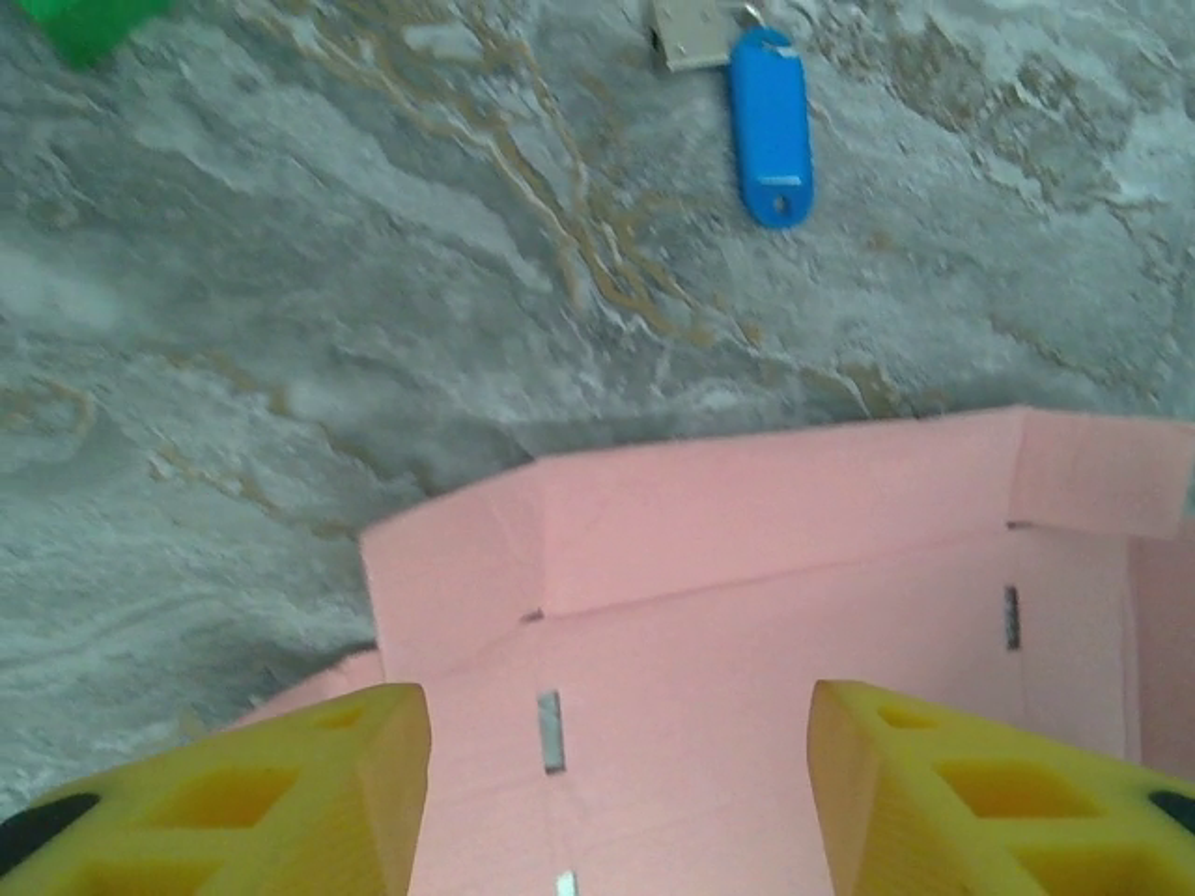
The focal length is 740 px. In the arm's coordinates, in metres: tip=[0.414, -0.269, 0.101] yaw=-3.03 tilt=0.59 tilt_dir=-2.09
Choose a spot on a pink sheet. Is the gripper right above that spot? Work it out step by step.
Pink sheet: pixel (669, 587)
Spot straight below the gripper: (490, 611)
Error right in the image ≈ 0.046 m
Error up in the image ≈ 0.003 m
Image right, in the arm's axes = (cos(yaw), sin(yaw)) = (cos(-3.03), sin(-3.03)) = (-0.994, -0.111)
Image up, in the arm's axes = (-sin(yaw), cos(yaw)) = (0.111, -0.994)
Move = error right * image right + error up * image up = 0.046 * (-0.994, -0.111) + 0.003 * (0.111, -0.994) = (-0.045, -0.008) m
Target = tip + move = (0.414, -0.269) + (-0.045, -0.008) = (0.369, -0.277) m
Length of the move = sqrt((-0.045)^2 + (-0.008)^2) = 0.046 m
Lined up (within 0.02 m)? 0.046 >= 0.02, so no
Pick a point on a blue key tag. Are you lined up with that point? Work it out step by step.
Blue key tag: pixel (770, 107)
Spot straight below the gripper: (490, 611)
Error right in the image ≈ 0.068 m
Error up in the image ≈ 0.122 m
Image right, in the arm's axes = (cos(yaw), sin(yaw)) = (cos(-3.03), sin(-3.03)) = (-0.994, -0.111)
Image up, in the arm's axes = (-sin(yaw), cos(yaw)) = (0.111, -0.994)
Move = error right * image right + error up * image up = 0.068 * (-0.994, -0.111) + 0.122 * (0.111, -0.994) = (-0.054, -0.129) m
Target = tip + move = (0.414, -0.269) + (-0.054, -0.129) = (0.360, -0.398) m
Length of the move = sqrt((-0.054)^2 + (-0.129)^2) = 0.140 m
Lined up (within 0.02 m)? 0.140 >= 0.02, so no
